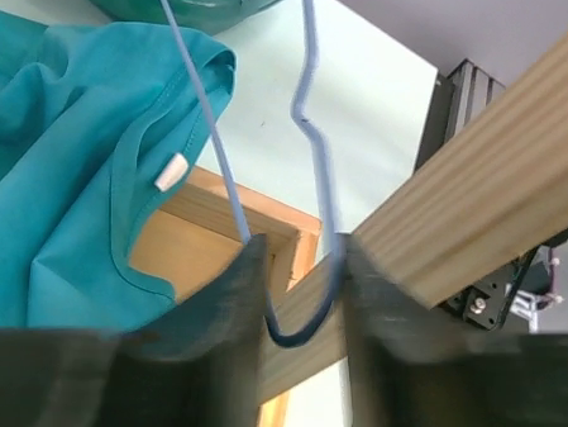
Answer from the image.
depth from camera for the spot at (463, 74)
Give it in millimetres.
Roughly 682 millimetres from the viewpoint.
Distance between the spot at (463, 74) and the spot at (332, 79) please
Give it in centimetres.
I'd say 24.9 centimetres.
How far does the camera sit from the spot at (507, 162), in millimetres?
The depth is 133 millimetres.
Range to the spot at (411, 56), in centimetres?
Maybe 64.4 centimetres.
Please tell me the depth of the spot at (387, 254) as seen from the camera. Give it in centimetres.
It's roughly 17.7 centimetres from the lens.
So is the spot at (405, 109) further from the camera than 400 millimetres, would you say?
Yes.
